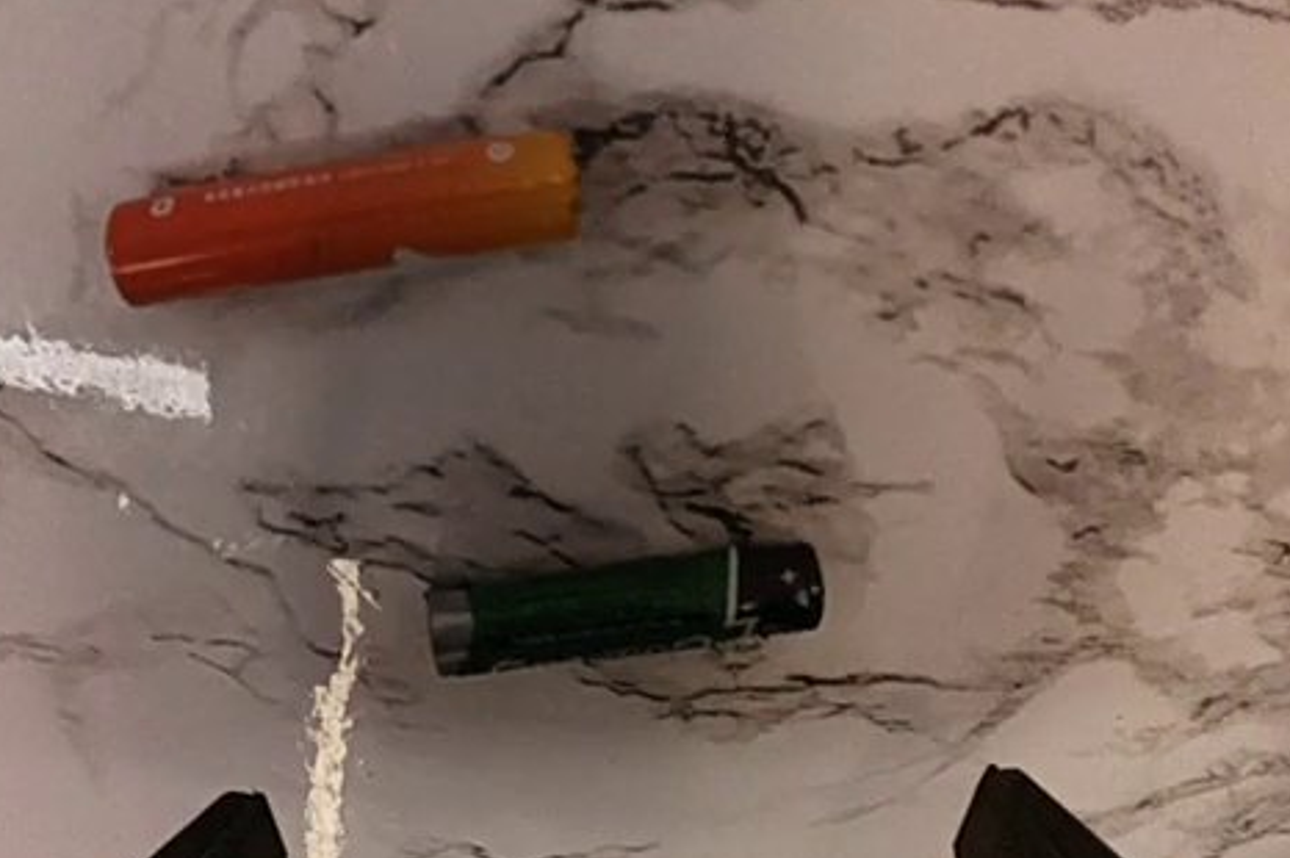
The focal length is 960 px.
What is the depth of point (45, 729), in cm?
10.5
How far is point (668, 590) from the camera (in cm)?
9.8
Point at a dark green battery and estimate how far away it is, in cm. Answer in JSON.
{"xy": [621, 607], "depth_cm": 9.7}
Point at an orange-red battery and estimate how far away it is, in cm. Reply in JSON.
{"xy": [344, 214], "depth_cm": 7.9}
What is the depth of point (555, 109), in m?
0.087
